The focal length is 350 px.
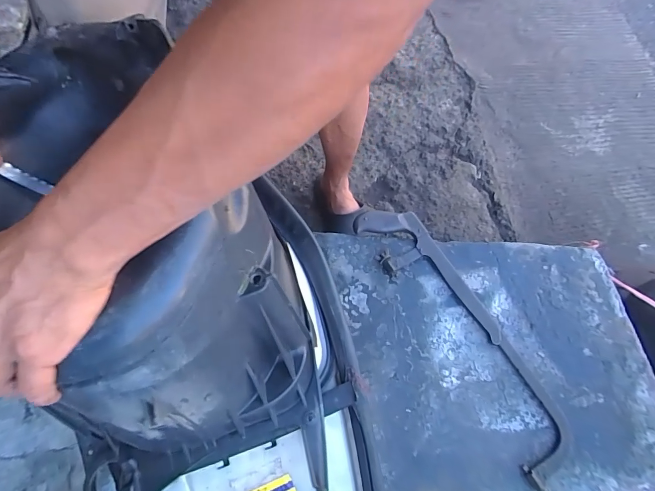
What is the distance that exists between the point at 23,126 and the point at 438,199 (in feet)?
2.94

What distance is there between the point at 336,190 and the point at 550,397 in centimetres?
56.5

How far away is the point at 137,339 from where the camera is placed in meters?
0.26

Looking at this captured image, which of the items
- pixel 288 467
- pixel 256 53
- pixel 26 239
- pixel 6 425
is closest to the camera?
pixel 256 53

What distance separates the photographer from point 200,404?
0.33 meters

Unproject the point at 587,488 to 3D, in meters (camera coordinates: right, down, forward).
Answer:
(0.350, 0.327, 0.481)

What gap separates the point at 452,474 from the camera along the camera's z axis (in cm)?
47.5

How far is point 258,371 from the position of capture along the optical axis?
370mm

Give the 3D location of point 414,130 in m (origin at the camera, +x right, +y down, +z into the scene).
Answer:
(0.272, -0.361, 1.101)

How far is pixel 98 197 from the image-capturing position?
196mm

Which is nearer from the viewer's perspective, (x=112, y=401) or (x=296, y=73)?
(x=296, y=73)

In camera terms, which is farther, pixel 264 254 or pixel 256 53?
pixel 264 254

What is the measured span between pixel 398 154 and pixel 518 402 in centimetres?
74.2

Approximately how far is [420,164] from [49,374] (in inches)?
39.11

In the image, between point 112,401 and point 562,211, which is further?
point 562,211

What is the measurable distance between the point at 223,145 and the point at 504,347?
533mm

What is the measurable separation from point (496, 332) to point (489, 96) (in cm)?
98.8

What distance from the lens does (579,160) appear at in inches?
44.91

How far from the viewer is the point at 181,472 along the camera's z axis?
371mm

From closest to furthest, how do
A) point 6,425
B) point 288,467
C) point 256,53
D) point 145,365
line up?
1. point 256,53
2. point 145,365
3. point 288,467
4. point 6,425

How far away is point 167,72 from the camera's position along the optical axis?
165mm

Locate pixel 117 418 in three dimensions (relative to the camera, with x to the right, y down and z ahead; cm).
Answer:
(-18.7, 15.4, 31.4)

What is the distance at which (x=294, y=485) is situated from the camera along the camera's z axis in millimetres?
407
